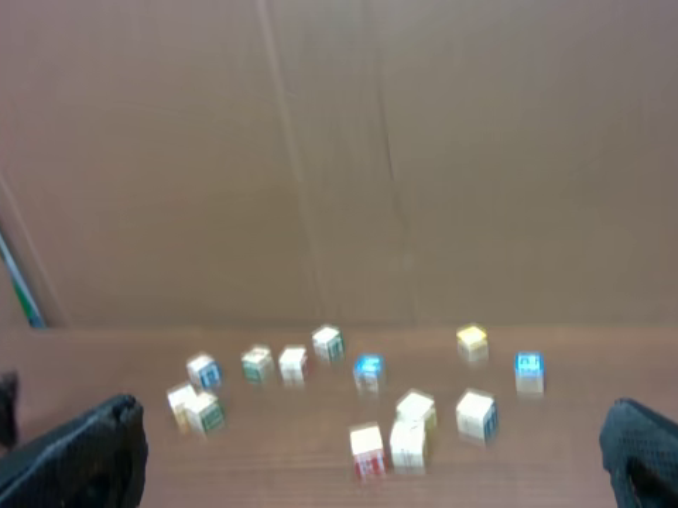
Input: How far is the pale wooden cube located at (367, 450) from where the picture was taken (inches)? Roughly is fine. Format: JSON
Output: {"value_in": 17}
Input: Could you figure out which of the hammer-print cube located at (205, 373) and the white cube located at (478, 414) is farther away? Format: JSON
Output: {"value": "hammer-print cube"}
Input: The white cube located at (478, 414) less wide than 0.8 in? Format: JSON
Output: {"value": false}
